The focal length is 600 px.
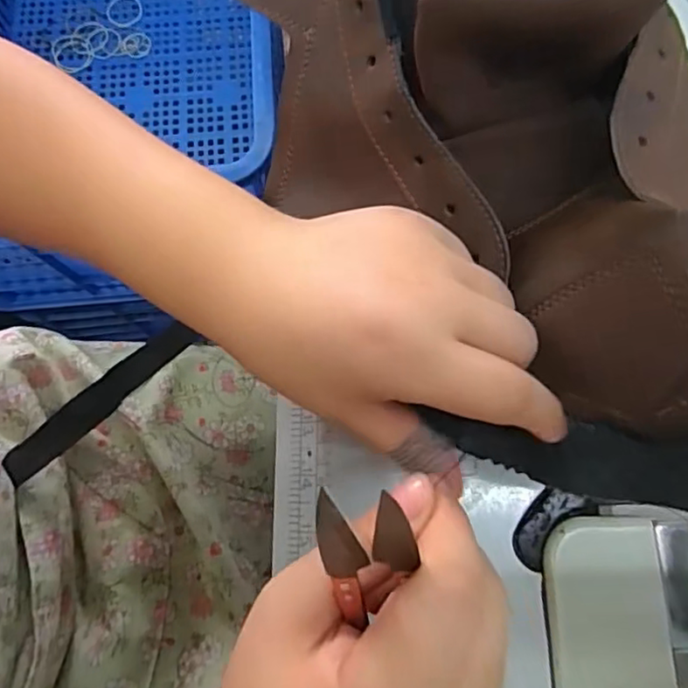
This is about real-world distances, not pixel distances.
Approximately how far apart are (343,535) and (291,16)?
22.0cm

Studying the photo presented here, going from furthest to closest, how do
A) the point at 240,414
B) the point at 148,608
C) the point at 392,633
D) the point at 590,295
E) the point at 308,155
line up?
the point at 240,414
the point at 148,608
the point at 308,155
the point at 590,295
the point at 392,633

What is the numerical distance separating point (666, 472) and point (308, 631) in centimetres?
13.2

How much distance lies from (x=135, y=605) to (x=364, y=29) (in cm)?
38.4

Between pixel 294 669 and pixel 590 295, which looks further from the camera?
pixel 590 295

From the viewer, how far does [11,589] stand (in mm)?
358

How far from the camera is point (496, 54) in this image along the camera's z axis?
208 mm

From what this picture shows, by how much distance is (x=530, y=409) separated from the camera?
7.99 inches

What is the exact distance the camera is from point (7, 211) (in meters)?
0.257

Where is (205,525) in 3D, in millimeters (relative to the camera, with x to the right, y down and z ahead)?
(-94, 120, 431)

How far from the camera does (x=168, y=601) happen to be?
440 millimetres

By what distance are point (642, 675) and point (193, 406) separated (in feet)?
1.071

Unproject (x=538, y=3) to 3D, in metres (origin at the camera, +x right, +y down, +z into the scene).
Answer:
(0.066, -0.115, 0.189)

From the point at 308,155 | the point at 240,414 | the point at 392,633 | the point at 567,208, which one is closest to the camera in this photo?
the point at 392,633

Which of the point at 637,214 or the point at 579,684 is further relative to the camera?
the point at 579,684

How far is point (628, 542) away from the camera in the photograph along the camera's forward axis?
11.60 inches

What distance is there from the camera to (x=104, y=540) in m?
0.431

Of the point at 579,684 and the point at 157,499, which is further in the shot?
the point at 157,499

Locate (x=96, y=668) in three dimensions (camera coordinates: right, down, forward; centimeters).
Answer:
(-15.5, 19.8, 40.9)

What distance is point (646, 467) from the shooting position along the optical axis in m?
0.223

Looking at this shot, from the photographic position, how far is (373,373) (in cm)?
20.2

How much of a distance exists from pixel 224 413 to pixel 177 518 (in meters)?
0.080

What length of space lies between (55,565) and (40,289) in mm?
440
